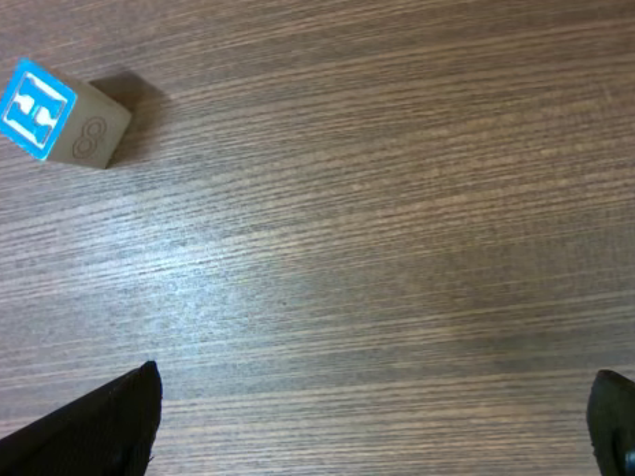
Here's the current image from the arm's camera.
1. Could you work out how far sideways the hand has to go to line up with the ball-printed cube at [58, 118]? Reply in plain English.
Looks like 12.5 cm left.
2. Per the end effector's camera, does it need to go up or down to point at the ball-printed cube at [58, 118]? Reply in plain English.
Nudge it up.
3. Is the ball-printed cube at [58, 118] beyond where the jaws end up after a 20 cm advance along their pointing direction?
no
